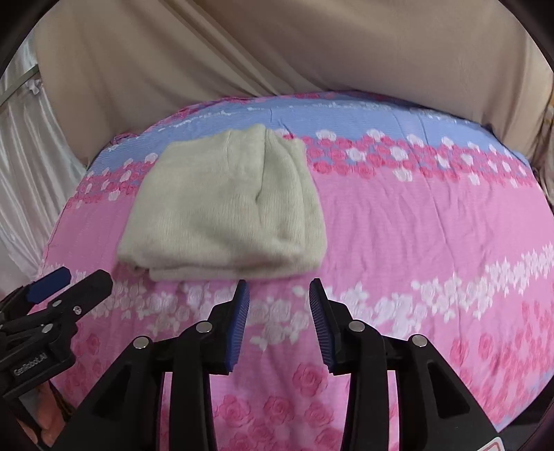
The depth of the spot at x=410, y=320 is 20 centimetres.
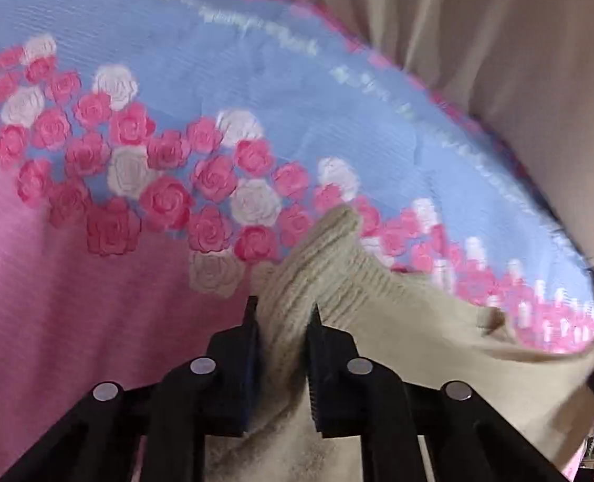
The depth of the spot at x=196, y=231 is 19 centimetres.
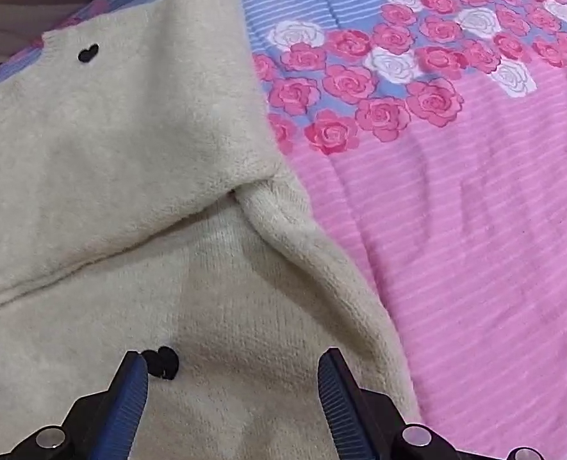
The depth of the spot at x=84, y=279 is 17 centimetres.
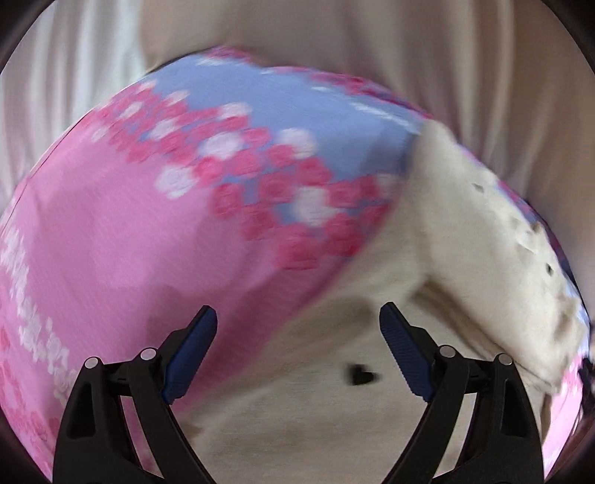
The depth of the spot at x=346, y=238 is 18 centimetres.
